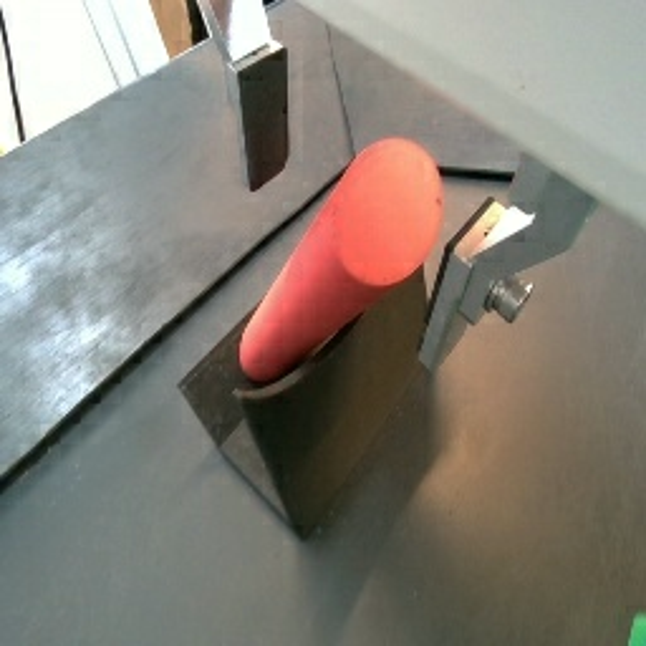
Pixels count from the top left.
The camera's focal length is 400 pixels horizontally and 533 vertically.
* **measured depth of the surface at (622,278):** 9.3 in
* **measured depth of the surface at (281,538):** 7.9 in
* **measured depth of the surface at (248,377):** 10.2 in
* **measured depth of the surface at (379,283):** 5.1 in
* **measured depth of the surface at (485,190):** 13.8 in
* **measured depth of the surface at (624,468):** 6.6 in
